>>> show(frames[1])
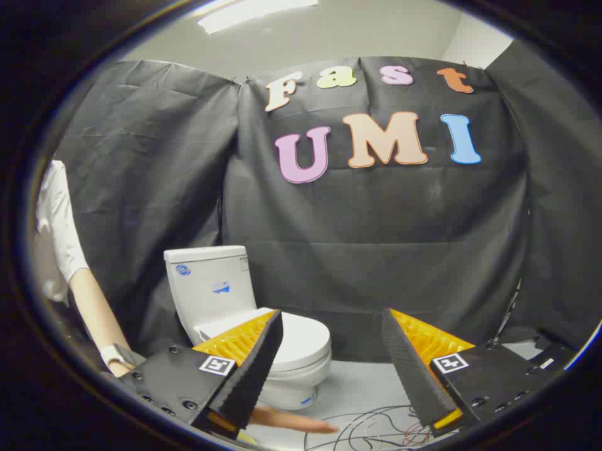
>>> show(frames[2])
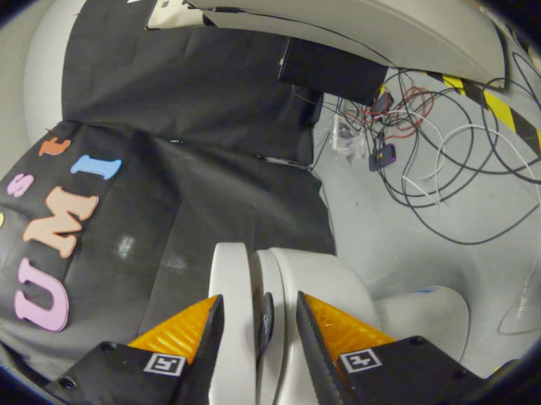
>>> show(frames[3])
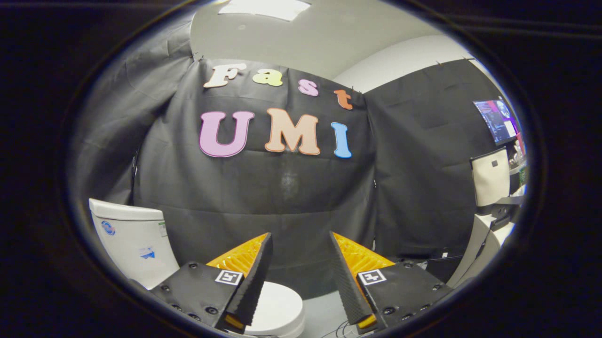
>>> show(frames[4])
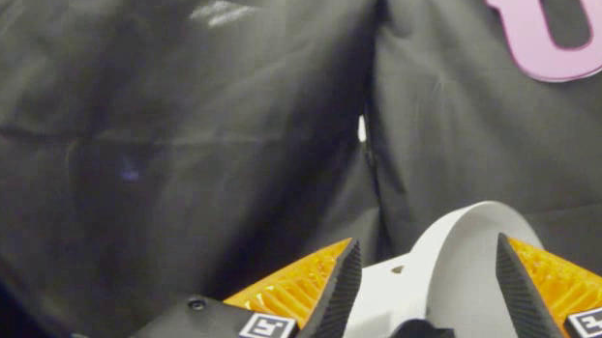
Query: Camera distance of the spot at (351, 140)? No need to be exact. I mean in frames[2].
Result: 865 millimetres
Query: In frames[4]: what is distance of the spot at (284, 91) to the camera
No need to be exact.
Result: 571 millimetres
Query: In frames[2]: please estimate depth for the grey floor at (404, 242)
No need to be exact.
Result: 516 millimetres
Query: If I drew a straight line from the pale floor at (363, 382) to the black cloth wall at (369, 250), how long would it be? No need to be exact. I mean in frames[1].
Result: 695 millimetres
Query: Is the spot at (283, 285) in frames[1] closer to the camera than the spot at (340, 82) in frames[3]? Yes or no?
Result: Yes
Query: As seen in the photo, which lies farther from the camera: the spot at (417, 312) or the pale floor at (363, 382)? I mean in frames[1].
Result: The spot at (417, 312)
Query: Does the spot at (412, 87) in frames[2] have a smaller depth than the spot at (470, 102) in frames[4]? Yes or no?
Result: Yes
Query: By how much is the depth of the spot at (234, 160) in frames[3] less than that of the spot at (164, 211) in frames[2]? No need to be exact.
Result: 175 millimetres
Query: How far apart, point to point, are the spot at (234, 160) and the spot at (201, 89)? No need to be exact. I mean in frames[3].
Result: 675 millimetres
